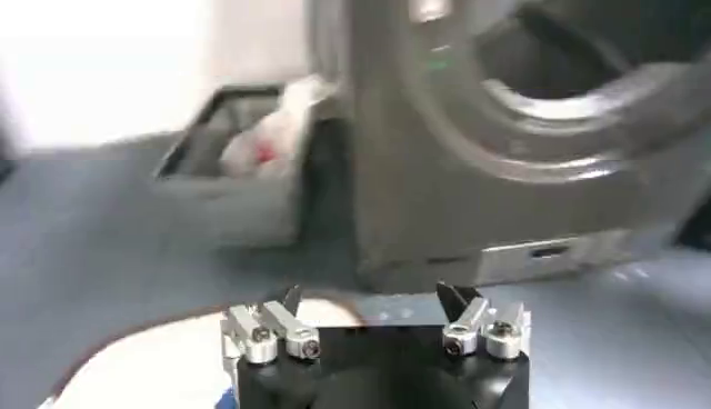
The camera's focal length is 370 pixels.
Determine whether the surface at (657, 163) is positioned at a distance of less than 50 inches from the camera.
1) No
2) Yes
2)
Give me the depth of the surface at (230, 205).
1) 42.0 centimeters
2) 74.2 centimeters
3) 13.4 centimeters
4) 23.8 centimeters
2)
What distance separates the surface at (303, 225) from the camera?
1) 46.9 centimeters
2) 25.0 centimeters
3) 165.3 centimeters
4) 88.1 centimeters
4)
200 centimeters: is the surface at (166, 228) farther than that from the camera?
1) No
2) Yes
1)
